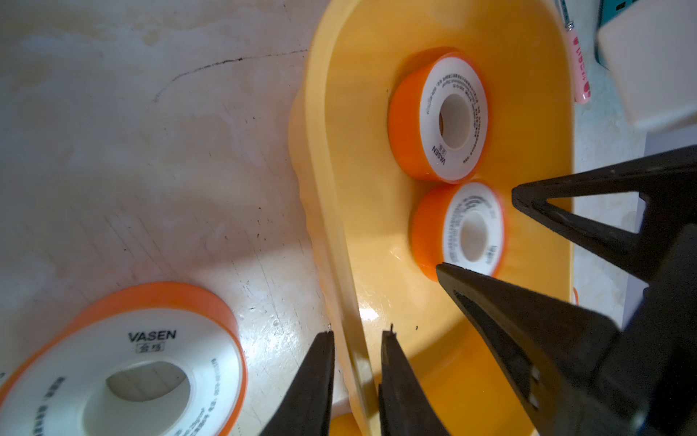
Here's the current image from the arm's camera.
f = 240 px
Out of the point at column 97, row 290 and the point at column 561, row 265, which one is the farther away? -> the point at column 561, row 265
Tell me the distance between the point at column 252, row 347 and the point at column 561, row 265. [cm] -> about 20.0 cm
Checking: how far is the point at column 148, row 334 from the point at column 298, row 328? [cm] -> about 7.1 cm
